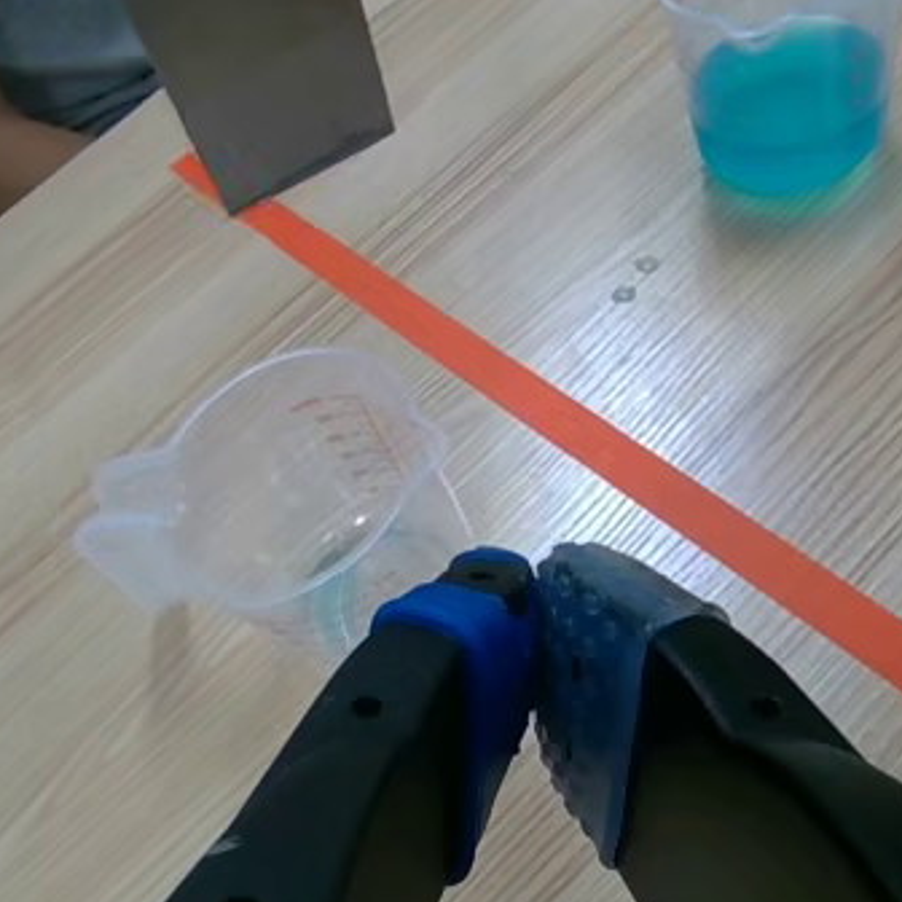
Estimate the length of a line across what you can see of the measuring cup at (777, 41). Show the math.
True size ≈ 8.0 cm
Opposite edges: (675, 41), (895, 41)
Size in pixels = 895 − 675 = 220 px
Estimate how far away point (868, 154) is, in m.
0.427
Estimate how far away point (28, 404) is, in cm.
49.9
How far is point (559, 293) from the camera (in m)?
0.447
